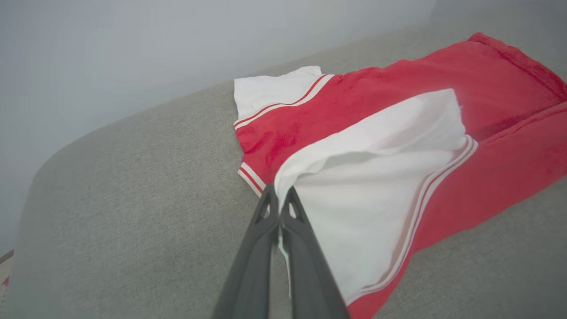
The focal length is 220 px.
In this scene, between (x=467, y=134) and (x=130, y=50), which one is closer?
(x=467, y=134)

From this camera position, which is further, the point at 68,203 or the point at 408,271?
the point at 68,203

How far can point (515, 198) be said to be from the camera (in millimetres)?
211

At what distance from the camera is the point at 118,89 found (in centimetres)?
44.2

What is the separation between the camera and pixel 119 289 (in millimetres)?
210

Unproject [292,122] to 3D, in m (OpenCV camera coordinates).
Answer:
(0.012, -0.039, 0.271)

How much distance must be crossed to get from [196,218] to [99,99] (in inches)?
15.75

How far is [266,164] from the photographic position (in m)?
0.247

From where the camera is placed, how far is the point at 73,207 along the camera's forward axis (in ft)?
0.881

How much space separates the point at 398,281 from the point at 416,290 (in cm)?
1.9

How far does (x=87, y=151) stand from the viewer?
318 mm

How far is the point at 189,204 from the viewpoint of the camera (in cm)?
24.5

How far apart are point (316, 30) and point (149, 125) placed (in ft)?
1.380

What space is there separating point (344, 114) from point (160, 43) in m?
0.374

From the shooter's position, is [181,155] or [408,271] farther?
[181,155]

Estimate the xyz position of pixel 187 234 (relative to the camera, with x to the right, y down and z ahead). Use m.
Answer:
(-0.101, 0.086, 0.228)

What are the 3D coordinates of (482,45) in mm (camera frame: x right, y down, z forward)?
(304, -164, 314)

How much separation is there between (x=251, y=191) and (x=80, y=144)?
30.3cm

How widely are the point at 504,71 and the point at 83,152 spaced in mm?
625

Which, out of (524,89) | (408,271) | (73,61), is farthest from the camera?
(73,61)

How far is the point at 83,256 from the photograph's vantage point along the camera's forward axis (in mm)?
233

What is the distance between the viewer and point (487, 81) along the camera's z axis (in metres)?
0.281

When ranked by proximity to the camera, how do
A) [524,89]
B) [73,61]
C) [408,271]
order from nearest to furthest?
[408,271] → [524,89] → [73,61]
